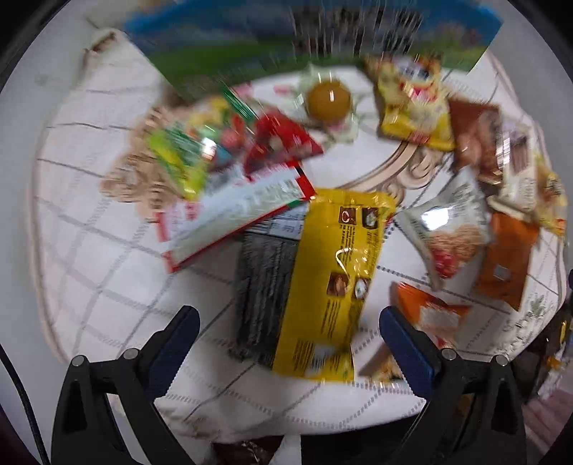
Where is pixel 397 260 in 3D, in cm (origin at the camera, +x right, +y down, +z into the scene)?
(9.0, 1.7, 16.3)

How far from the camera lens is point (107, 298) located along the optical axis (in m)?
0.187

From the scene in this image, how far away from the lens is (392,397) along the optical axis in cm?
16.1

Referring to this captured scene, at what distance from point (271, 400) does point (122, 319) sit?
183mm

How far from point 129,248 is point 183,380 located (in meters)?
0.151

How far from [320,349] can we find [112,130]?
1.177 ft

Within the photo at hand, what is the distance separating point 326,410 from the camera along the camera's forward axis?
16.7 centimetres

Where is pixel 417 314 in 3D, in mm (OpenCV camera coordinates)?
(109, 62, 153)

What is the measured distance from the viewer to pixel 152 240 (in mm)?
188

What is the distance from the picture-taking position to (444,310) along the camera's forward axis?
151 mm

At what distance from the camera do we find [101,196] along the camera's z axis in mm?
194

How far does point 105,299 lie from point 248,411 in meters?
0.205

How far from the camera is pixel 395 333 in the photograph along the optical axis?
88mm

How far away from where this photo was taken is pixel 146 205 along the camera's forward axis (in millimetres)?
191
